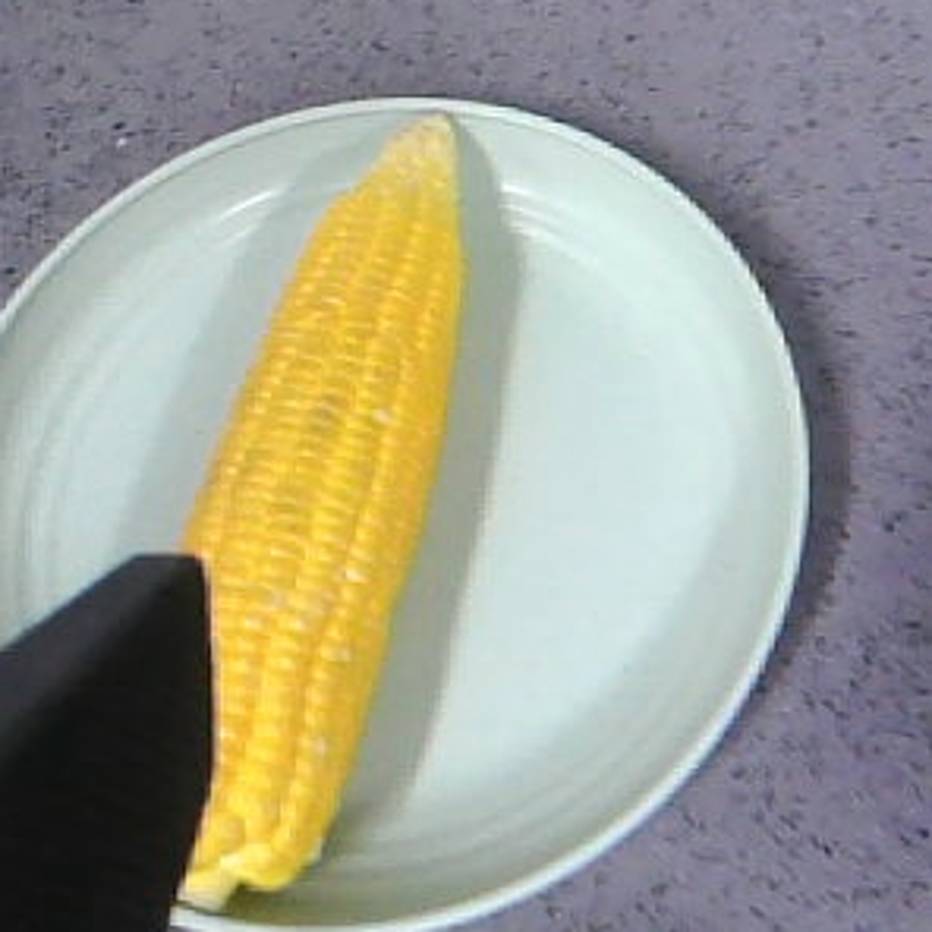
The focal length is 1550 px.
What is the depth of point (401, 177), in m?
0.37
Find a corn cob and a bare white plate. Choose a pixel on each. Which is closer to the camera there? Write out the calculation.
Corn cob: at (310, 508), depth ≈ 31.9 cm
Bare white plate: at (606, 571), depth ≈ 35.6 cm
Compare the depths: 31.9 < 35.6
Closer to the camera: corn cob
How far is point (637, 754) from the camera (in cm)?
32.8
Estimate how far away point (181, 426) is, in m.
0.37
